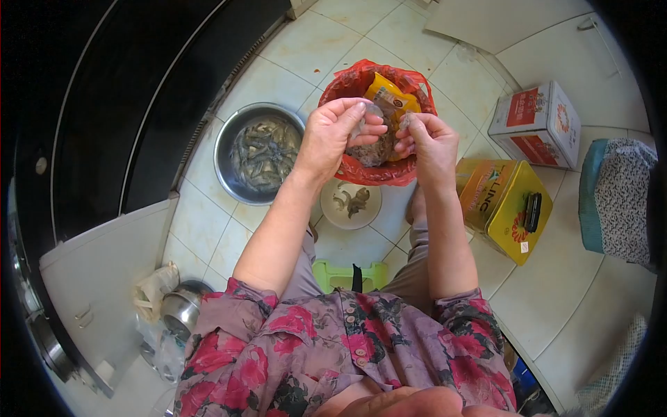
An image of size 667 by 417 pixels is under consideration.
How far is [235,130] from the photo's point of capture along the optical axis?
658 mm

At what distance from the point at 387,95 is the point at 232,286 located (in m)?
0.502

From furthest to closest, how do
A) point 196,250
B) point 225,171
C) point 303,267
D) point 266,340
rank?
point 196,250, point 225,171, point 303,267, point 266,340

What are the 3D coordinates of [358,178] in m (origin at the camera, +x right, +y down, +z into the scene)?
(0.049, -0.083, 0.463)

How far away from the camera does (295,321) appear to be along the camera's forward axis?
25.4 centimetres

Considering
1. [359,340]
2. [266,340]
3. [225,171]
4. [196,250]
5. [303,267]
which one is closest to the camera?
[266,340]

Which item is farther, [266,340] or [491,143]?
[491,143]

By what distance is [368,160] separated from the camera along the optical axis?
58.3 centimetres

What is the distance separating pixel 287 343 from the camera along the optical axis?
236 millimetres

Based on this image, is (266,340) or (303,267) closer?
(266,340)

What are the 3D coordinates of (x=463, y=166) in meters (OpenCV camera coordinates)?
(0.460, -0.184, 0.663)

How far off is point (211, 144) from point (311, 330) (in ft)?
2.590

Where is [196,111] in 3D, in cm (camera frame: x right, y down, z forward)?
(-48.0, -36.2, 55.4)

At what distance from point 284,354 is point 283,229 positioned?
0.540ft

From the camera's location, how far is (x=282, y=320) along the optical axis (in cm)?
24.7

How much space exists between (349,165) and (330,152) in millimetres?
215

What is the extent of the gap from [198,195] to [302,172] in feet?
2.457

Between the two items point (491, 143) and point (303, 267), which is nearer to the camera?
point (303, 267)

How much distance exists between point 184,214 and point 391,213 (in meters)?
0.892

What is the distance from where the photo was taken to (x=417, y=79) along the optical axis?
18.70 inches

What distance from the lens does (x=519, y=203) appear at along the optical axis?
425mm

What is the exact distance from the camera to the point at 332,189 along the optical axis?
0.750 metres

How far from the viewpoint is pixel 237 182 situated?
27.70 inches
